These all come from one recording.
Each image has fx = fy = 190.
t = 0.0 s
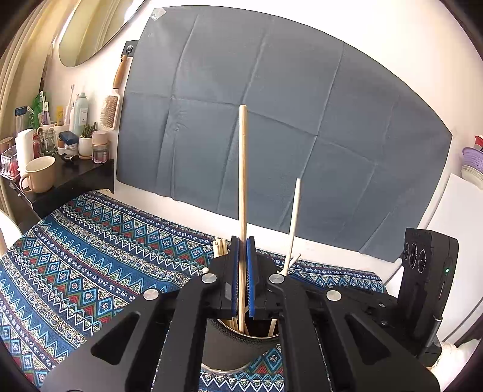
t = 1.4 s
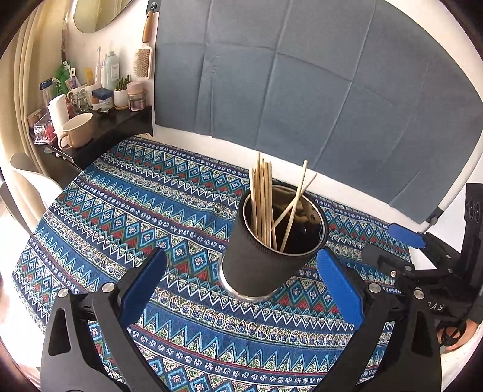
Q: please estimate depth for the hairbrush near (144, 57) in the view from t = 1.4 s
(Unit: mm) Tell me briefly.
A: Approximately 418 mm.
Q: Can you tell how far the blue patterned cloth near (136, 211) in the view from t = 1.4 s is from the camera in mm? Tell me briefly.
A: Close to 345 mm.
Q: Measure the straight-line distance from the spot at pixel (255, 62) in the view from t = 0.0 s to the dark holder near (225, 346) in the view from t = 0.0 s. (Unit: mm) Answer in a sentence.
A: They're about 547 mm apart.
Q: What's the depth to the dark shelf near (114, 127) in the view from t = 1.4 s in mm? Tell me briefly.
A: 443 mm, roughly.
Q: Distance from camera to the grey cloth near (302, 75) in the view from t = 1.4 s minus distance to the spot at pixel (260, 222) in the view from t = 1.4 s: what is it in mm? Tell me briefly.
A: Just about 154 mm.
